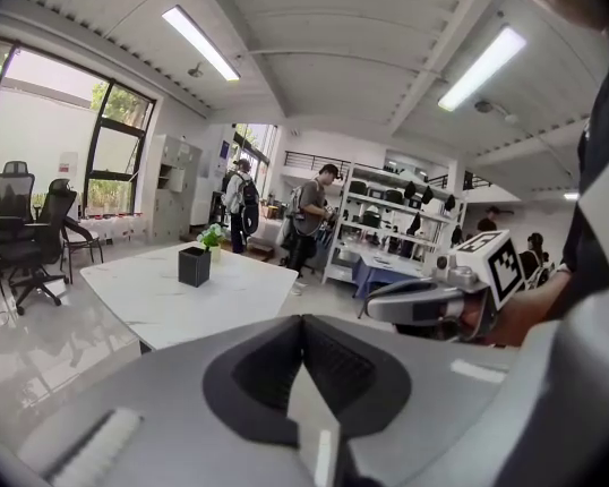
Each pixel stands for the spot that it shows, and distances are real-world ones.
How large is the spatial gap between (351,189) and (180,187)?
2.85 metres

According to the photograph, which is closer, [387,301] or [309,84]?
[387,301]

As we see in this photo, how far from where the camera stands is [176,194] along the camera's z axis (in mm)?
2574

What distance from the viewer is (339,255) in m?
3.31

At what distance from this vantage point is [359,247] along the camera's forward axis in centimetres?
268.8

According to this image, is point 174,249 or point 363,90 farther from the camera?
point 363,90

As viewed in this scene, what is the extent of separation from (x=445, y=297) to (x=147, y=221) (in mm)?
3513

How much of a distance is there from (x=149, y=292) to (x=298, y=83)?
2.94 m

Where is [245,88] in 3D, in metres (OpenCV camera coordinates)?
(-0.977, -2.616, 2.146)

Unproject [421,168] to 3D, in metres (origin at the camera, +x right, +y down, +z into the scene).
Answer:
(4.558, -2.836, 5.559)

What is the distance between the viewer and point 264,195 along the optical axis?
193.63 inches

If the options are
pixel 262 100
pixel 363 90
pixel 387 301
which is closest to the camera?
pixel 387 301

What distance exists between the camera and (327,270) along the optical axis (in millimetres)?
2689

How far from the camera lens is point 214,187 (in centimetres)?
405.4

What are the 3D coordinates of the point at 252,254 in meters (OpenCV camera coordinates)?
(-0.894, 0.192, 2.885)

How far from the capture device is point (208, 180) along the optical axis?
10.897 feet

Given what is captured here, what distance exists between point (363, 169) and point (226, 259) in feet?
7.35

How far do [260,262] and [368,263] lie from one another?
4.345ft

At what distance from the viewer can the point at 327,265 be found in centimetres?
265.6

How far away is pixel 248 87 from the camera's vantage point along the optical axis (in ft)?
6.93

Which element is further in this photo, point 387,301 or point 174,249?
point 174,249

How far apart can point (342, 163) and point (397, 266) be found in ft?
12.24

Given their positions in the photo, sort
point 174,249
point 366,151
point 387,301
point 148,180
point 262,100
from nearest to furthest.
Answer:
point 387,301
point 174,249
point 148,180
point 262,100
point 366,151
